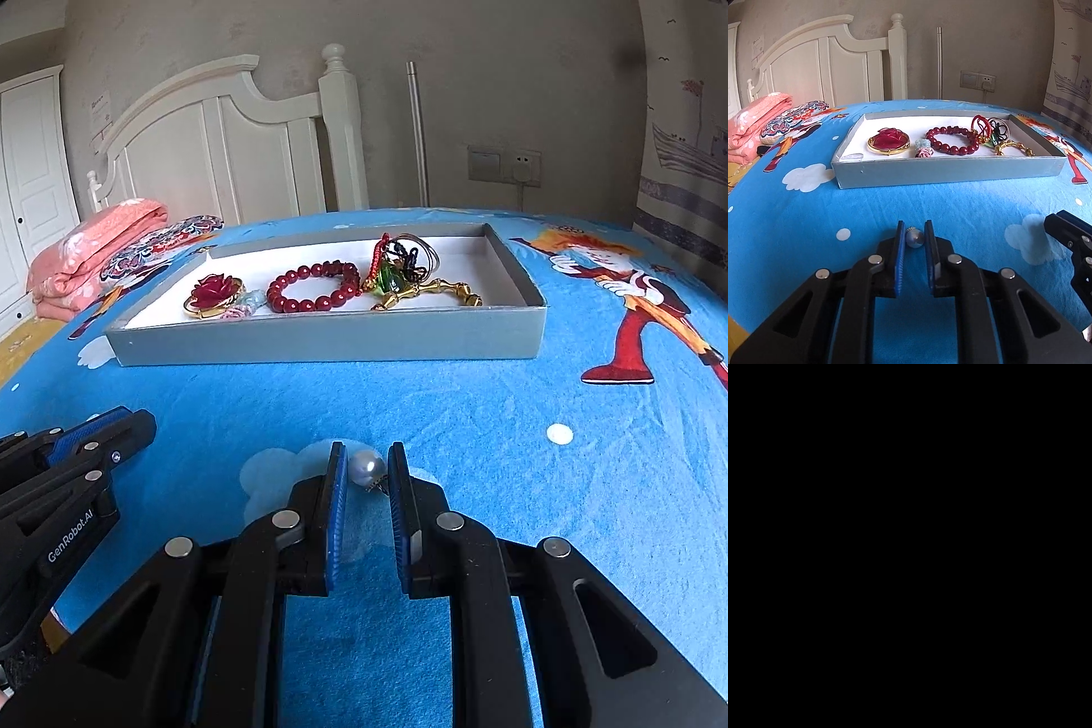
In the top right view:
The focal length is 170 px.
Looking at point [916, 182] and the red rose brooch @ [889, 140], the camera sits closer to point [916, 182].
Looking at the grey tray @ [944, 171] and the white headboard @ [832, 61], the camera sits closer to the grey tray.
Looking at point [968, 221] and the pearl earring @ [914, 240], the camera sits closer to the pearl earring @ [914, 240].
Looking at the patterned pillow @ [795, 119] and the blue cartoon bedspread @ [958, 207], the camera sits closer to the blue cartoon bedspread.
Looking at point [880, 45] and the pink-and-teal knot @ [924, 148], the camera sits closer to the pink-and-teal knot @ [924, 148].
